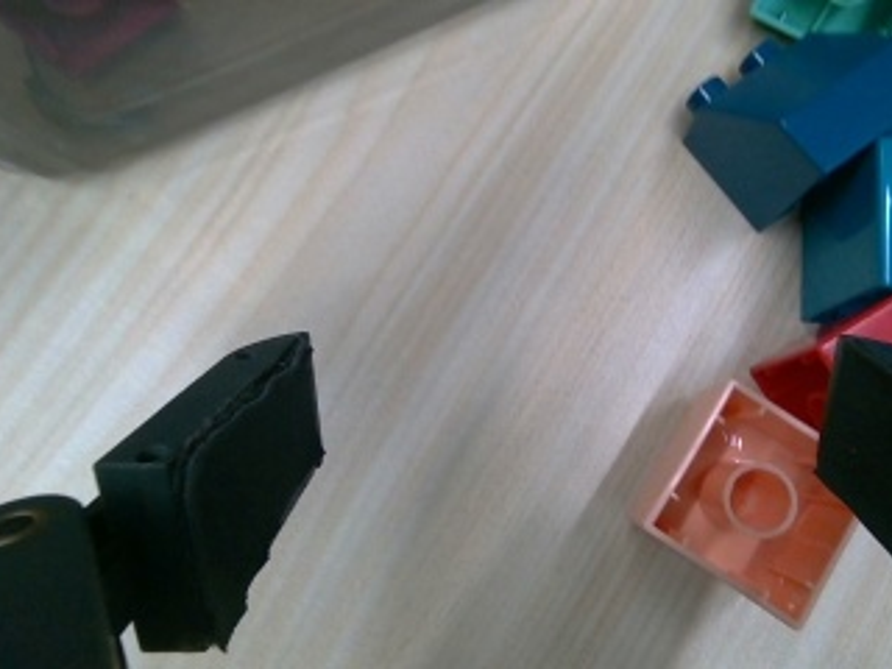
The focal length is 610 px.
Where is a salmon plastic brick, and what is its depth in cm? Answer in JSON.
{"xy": [734, 503], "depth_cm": 11.1}
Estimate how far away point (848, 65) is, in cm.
11.7
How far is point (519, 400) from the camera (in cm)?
13.6
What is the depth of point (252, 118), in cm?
14.9
